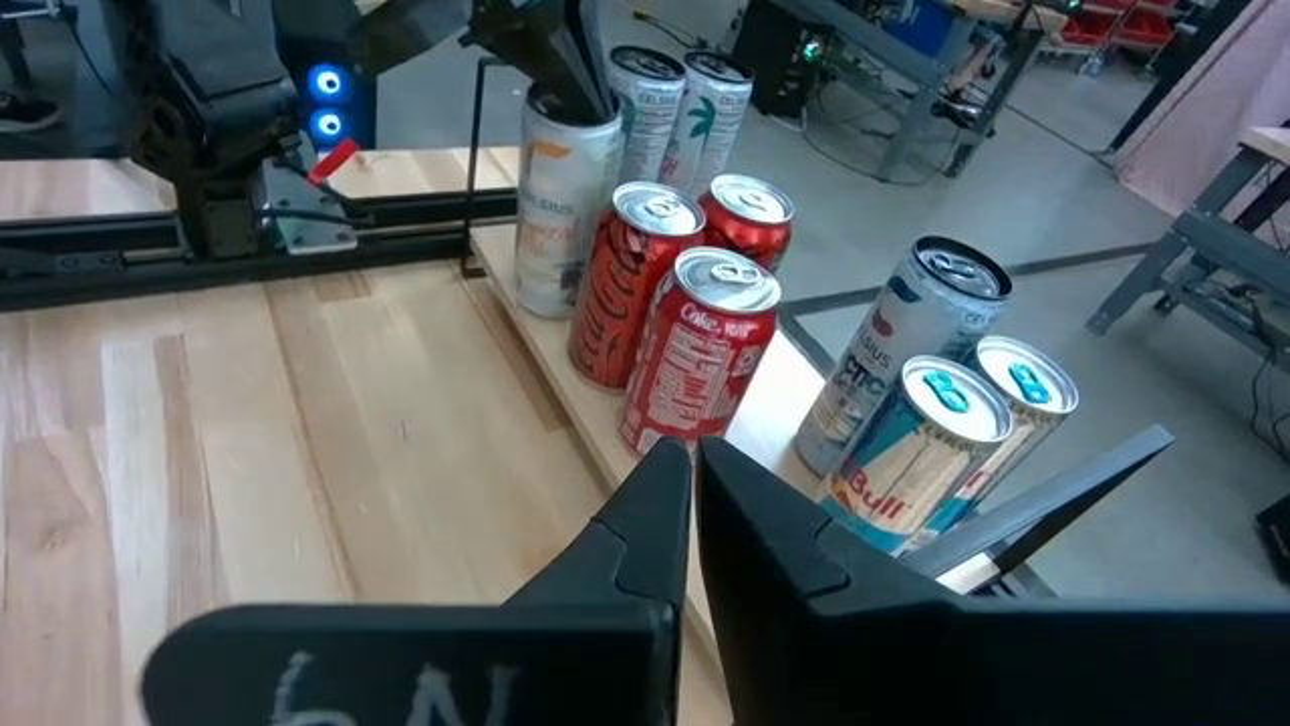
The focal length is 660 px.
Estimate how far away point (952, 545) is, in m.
0.224
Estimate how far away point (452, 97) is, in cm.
265.9
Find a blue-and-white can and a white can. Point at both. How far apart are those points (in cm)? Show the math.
Blue-and-white can: pixel (938, 430), depth ≈ 27.7 cm
White can: pixel (571, 154), depth ≈ 38.4 cm
Offset in the image plane ≈ 22.4 cm
Depth offset = 38.4 - 27.7 = 10.7 cm
Total distance = √(offset in the image plane² + depth offset²) = √(22.4² + 10.7²) = 24.8 cm
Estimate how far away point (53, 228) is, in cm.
45.1
